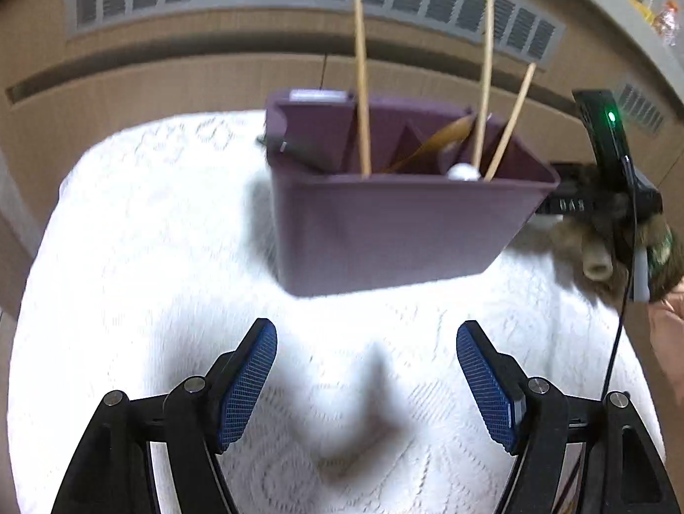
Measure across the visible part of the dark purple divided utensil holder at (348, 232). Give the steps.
Actual size ≈ 13.0 cm
Opposite edges: (406, 99), (423, 281)
Size in pixels = sqrt((423 - 406)^2 + (281 - 99)^2) = 183 px
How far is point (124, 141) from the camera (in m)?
0.251
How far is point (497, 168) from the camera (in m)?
0.228
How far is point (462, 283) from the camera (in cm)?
24.0
